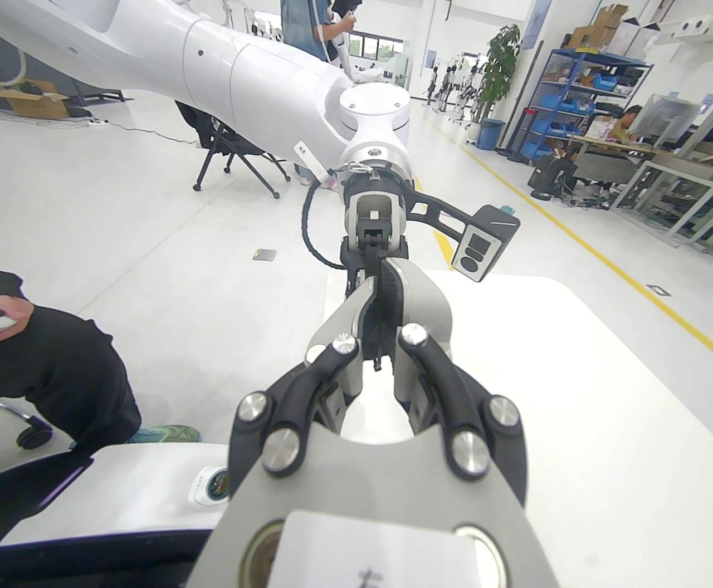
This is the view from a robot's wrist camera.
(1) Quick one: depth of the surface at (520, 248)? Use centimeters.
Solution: 215.0
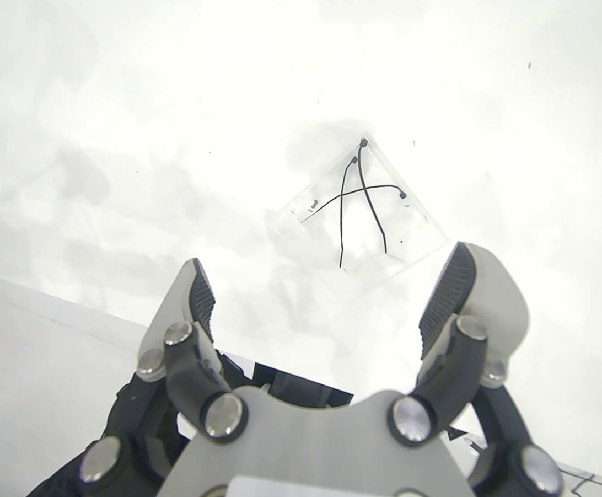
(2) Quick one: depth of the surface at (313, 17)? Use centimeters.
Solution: 16.0
